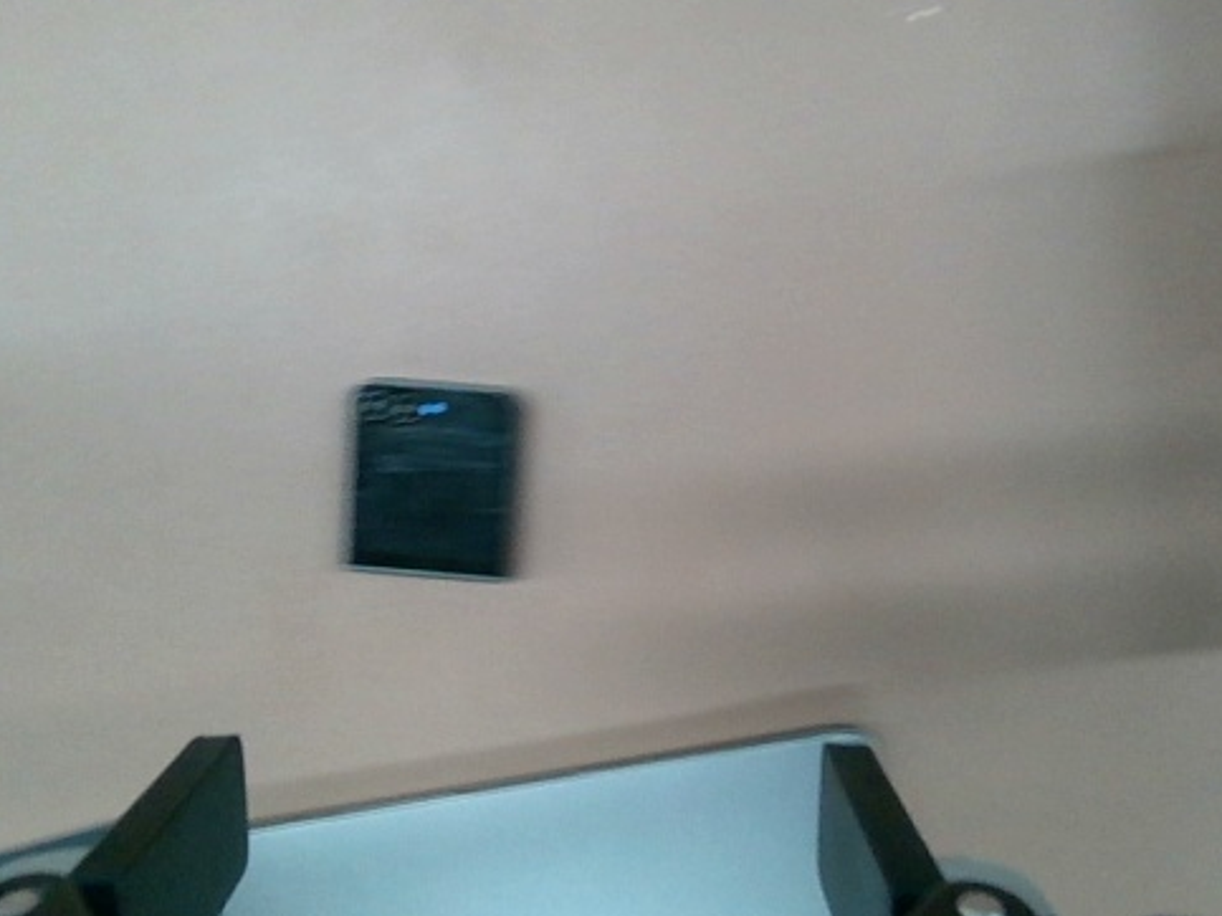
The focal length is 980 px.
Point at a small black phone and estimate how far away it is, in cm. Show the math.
Position in the image: (433, 444)
Endpoints: (427, 572), (437, 385)
Size in the image = √((437 - 427)² + (572 - 385)²) = 187 px
Real size ≈ 8.3 cm
Distance = focal length × real size / size in the image = 980 × 8.3 / 187 = 43.5 cm
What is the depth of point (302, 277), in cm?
42.2
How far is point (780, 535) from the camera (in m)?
0.42
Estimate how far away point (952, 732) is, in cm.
43.2
